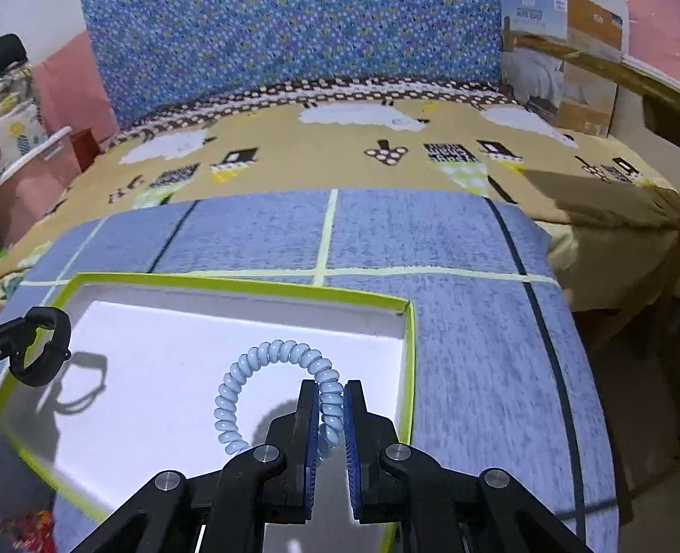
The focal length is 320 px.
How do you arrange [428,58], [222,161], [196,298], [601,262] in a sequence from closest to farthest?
1. [196,298]
2. [601,262]
3. [222,161]
4. [428,58]

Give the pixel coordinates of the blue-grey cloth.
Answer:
[460, 324]

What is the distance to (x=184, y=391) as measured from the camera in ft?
0.545

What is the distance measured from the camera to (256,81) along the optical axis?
42.78 inches

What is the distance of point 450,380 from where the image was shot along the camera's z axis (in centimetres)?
16.4

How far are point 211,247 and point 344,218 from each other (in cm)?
12.1

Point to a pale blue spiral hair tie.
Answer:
(273, 377)

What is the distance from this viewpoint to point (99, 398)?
0.161 meters

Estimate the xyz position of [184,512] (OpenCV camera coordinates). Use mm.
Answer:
(-34, 50, 49)

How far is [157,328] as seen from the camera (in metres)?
0.204

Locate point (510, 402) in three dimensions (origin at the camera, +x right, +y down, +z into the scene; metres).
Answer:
(0.096, 0.067, 0.150)

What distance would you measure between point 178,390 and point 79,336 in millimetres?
131

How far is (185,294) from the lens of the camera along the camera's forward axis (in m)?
0.202

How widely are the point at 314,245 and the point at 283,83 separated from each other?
1.149 metres

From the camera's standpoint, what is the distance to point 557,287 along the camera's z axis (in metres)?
0.211

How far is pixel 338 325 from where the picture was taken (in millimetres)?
189

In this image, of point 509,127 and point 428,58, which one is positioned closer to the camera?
point 509,127

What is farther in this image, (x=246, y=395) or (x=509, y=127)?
(x=509, y=127)

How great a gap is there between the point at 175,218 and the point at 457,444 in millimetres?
333
